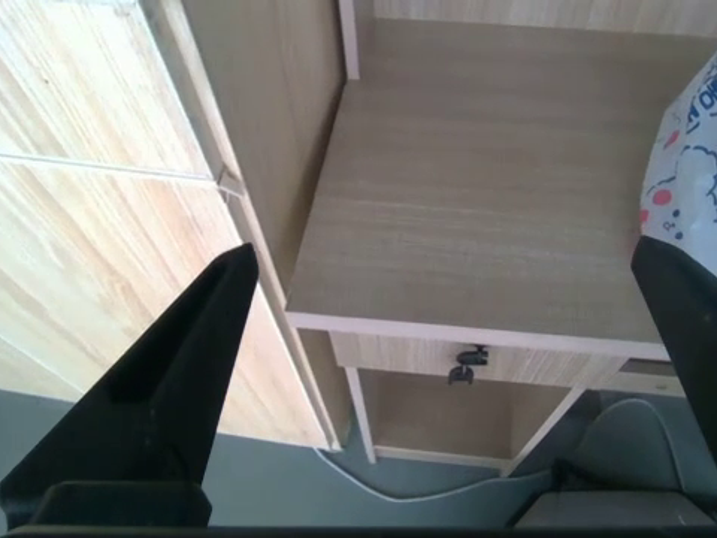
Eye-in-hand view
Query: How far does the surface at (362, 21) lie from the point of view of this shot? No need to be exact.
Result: 60 cm.
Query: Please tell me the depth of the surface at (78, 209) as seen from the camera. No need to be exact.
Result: 44 cm.
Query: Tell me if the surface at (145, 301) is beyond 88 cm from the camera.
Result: No.
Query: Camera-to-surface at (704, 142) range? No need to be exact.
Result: 39 cm.
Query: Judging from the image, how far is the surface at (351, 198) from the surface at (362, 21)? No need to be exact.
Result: 25 cm.
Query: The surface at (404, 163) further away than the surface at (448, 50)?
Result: No.
